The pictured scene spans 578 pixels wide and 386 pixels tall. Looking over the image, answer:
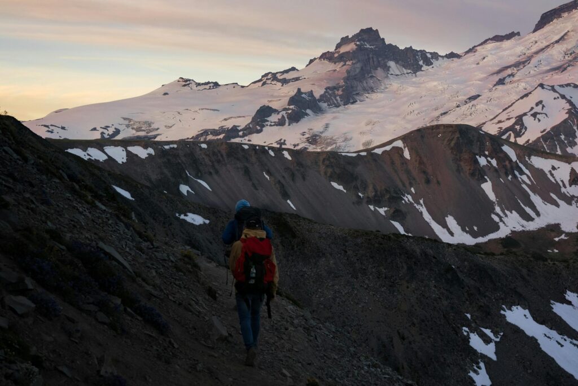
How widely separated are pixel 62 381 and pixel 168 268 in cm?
1041

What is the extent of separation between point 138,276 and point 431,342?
1941 inches

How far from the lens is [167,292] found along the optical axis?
18.3 meters

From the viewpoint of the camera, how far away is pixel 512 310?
73125 mm

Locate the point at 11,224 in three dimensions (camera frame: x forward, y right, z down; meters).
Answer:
(14.67, -7.01, 0.79)

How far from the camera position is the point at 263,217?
72.1 metres

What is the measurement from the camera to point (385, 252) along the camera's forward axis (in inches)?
2734

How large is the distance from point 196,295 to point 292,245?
1865 inches

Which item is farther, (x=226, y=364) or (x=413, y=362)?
(x=413, y=362)

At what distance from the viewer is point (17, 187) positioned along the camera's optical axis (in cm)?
1758

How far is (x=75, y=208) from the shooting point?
65.2ft

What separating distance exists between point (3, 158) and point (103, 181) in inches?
1276

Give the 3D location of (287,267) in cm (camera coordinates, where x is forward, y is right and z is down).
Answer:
(6425, -22, 821)

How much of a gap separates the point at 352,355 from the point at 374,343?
1324 inches

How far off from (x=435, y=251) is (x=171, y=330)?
63603 millimetres

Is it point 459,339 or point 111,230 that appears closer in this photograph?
point 111,230

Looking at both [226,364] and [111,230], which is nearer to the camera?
[226,364]

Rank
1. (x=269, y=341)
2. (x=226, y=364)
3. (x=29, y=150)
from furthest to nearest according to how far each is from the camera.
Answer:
(x=29, y=150) > (x=269, y=341) > (x=226, y=364)

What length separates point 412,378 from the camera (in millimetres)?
56469

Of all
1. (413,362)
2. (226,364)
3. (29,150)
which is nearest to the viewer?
(226,364)

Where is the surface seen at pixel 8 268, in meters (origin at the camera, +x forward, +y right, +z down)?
(12.22, -5.91, 1.59)

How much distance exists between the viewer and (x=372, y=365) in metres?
26.4

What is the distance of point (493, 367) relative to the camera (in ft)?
198
